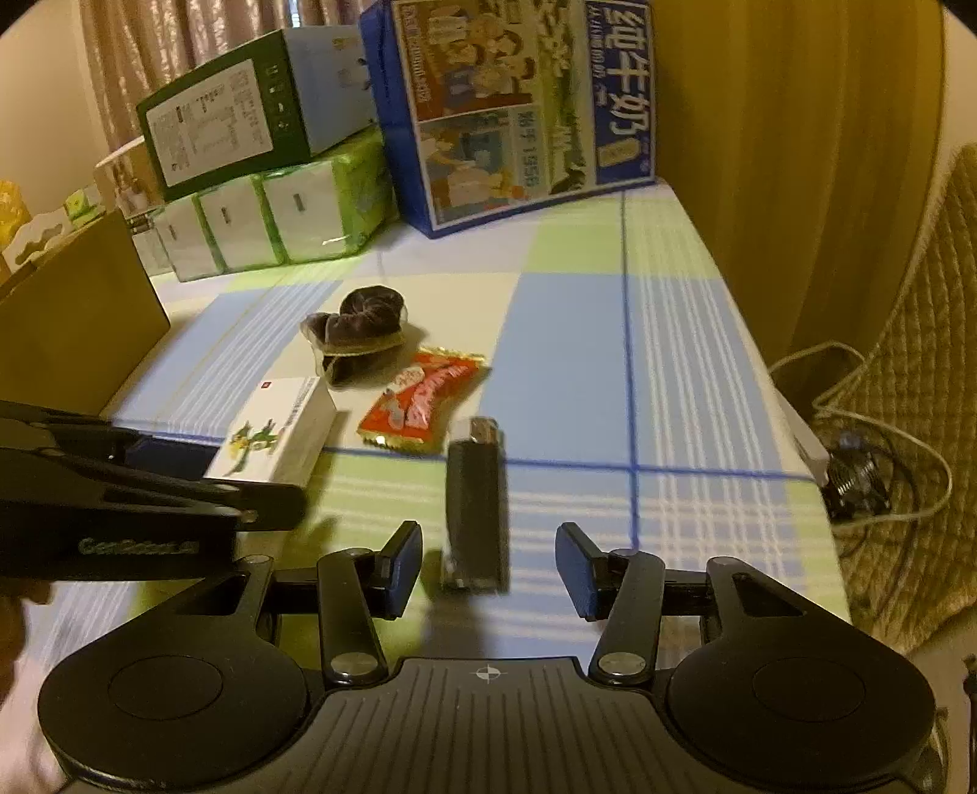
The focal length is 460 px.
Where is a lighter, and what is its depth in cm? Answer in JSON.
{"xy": [473, 560], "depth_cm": 16.8}
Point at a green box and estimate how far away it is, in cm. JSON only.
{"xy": [286, 94], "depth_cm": 28.4}
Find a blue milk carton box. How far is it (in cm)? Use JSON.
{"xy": [510, 105], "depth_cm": 33.9}
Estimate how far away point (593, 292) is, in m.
0.30
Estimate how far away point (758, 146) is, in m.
0.43
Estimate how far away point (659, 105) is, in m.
0.43
